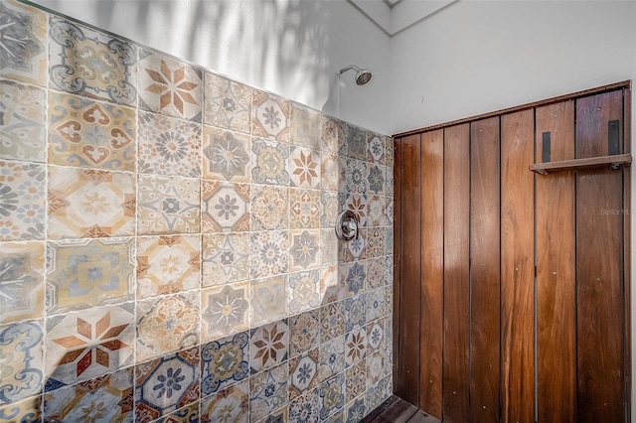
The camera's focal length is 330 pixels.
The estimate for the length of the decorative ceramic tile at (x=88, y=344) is 21.4 centimeters.
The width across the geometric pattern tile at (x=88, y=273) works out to 19.1 centimeters.
